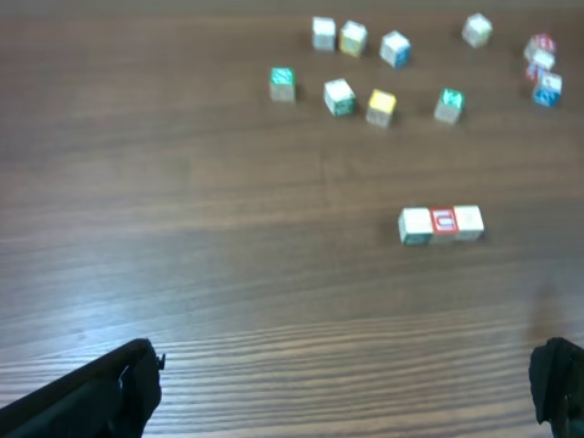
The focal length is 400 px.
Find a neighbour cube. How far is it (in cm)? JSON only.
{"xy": [394, 46], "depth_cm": 57.8}
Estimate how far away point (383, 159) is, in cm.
51.4
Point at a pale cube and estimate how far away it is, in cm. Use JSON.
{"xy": [476, 34], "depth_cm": 62.9}
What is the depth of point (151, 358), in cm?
9.4
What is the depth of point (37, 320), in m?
0.38
